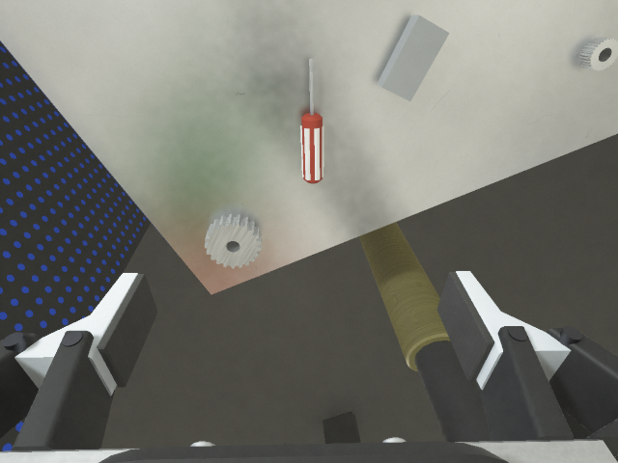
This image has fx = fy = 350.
(1) How far does the block at x=412, y=57 sit from the spot at pixel x=589, y=282?
(1) 2014mm
(2) 1270mm
(3) 3192mm
Solution: (1)
(2) Does the spot at pixel x=113, y=53 lie farther from the camera than the gear at x=232, y=249?
(1) Yes
(2) No
Solution: (2)
(3) distance camera the block at x=412, y=57
(1) 135mm
(2) 605mm
(3) 1279mm
(4) 286mm
Solution: (4)
(4) Where along the depth axis is the screwdriver at x=312, y=140, counting from the camera?
(1) 638mm
(2) 314mm
(3) 76mm
(4) 155mm
Solution: (2)
(5) I'd like the distance from the camera to the spot at pixel x=242, y=377.
(1) 1014mm
(2) 1913mm
Solution: (2)
(6) How far from the camera would you say the spot at pixel x=515, y=237 is?
(1) 3037mm
(2) 1543mm
Solution: (2)
